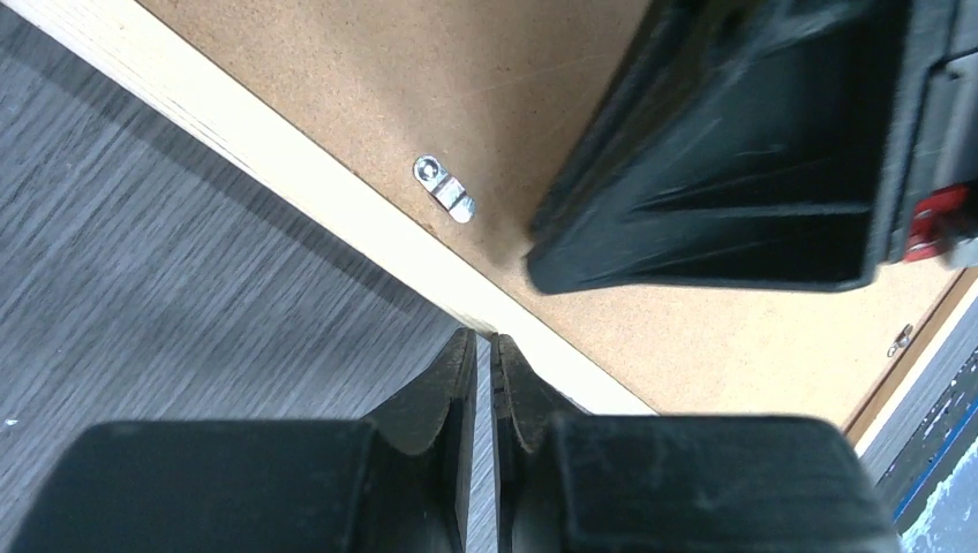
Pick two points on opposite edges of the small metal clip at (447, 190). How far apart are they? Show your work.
Physical size ≈ 2.2 cm
Edges: (418, 160), (471, 215)
Size in the image = √((471 − 418)² + (215 − 160)²) = 76 px
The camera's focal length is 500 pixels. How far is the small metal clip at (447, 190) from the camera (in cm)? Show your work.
Depth = focal length × physical size / size in the image = 500 × 2.2 / 76 = 14.5 cm
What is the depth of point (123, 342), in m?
0.12
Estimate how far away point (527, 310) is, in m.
0.16
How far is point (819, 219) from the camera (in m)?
0.11
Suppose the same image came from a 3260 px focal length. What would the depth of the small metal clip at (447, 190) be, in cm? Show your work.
Depth = focal length × physical size / size in the image = 3260 × 2.2 / 76 = 94.4 cm
